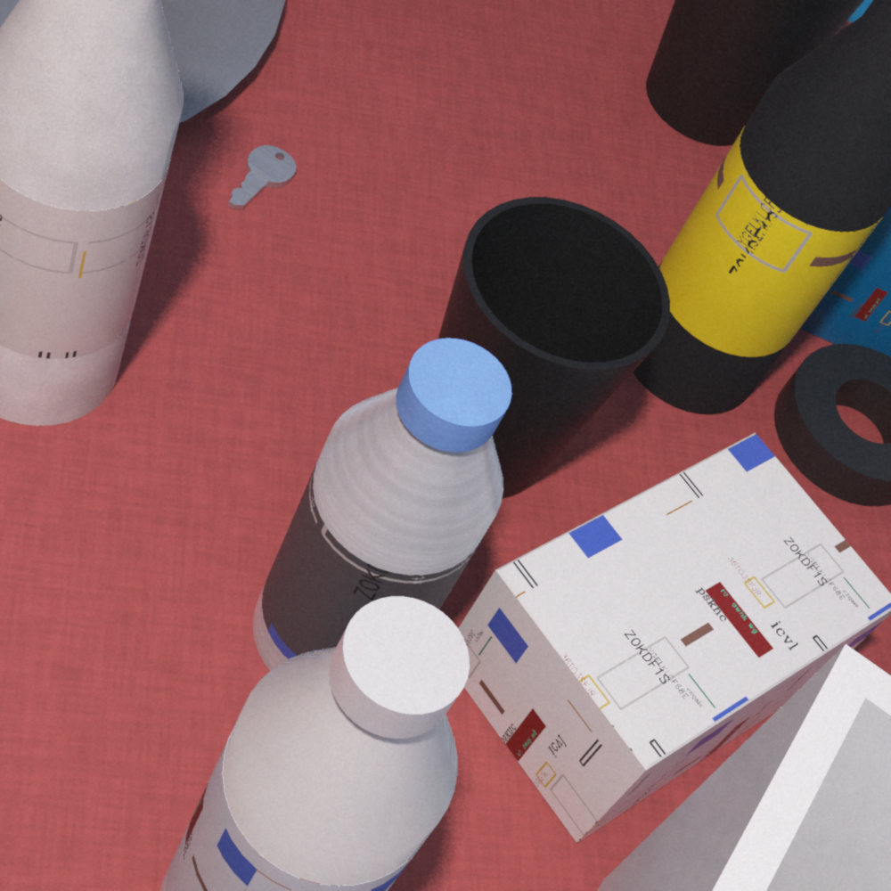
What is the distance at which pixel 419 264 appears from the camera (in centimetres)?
70.3

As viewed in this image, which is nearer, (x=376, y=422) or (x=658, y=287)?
(x=376, y=422)

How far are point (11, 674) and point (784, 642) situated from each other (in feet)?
0.83

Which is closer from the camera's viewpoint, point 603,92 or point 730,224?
point 730,224

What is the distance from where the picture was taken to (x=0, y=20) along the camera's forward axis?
2.310 feet

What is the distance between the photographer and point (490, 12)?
2.641 feet

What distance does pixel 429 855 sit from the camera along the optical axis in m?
0.56

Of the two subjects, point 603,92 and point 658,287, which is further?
point 603,92

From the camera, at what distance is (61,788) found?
535mm

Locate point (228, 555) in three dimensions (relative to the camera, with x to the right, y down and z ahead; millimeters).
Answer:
(-75, 38, 600)

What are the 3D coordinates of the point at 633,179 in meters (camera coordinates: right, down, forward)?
(0.084, -0.119, 0.770)

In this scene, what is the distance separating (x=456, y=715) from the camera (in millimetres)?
591

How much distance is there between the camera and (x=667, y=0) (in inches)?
33.46

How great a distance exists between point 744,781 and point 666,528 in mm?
151

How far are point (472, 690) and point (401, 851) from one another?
17.1 centimetres

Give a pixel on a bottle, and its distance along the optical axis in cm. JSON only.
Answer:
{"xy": [390, 501], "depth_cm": 49.2}

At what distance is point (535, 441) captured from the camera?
0.61 metres

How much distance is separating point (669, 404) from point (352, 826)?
1.071 ft
